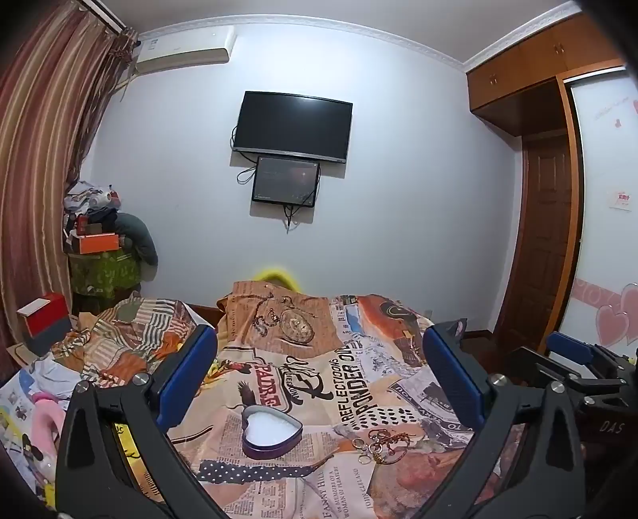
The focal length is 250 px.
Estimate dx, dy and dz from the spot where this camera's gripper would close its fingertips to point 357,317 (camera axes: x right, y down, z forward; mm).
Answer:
(151, 207, 830)

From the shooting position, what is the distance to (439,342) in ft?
0.32

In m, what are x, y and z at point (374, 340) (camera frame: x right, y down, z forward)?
(0.164, 0.252, 0.701)

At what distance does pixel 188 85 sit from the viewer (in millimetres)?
1305

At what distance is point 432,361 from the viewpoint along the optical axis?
0.10 meters

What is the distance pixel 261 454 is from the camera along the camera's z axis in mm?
263

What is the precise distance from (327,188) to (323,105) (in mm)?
577

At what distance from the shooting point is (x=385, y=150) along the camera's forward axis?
1.57m

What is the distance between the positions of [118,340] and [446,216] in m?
2.14

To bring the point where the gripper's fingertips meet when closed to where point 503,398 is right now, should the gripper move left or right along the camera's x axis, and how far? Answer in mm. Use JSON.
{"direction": "right", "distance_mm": 62}

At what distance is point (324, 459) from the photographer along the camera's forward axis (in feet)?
0.87

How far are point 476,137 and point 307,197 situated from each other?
5.200ft

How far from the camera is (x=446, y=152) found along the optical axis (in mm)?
1616

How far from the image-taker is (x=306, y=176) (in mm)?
1471

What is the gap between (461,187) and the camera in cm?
168.3

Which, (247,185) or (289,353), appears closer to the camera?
(289,353)

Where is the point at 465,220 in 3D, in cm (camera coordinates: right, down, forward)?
(118.7, -29.9, 174.1)

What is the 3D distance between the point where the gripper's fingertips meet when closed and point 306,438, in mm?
336

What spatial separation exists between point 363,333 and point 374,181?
110.7cm

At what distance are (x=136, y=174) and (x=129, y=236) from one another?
20.76 inches

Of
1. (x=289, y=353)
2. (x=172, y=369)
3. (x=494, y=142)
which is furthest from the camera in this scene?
(x=494, y=142)

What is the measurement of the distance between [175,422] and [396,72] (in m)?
2.15

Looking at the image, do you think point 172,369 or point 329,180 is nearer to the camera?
point 172,369

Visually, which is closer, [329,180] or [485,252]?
[329,180]

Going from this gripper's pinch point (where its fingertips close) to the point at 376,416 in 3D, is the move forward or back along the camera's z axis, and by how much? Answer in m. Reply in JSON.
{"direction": "forward", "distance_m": 0.217}

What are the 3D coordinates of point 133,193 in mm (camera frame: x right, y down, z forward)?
(-1401, -481, 1401)

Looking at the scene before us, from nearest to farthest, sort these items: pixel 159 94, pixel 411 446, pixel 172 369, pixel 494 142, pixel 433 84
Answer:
1. pixel 172 369
2. pixel 411 446
3. pixel 159 94
4. pixel 433 84
5. pixel 494 142
